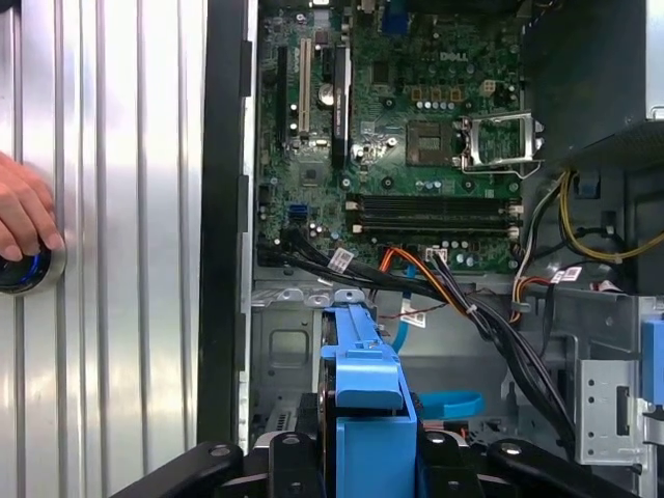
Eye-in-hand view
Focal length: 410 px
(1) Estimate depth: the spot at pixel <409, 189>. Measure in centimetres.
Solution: 38.7 centimetres
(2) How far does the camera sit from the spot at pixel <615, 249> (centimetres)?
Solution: 39.4 centimetres
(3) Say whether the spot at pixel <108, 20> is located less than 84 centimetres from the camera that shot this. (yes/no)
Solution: yes
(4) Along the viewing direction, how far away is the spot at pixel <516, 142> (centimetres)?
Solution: 38.8 centimetres
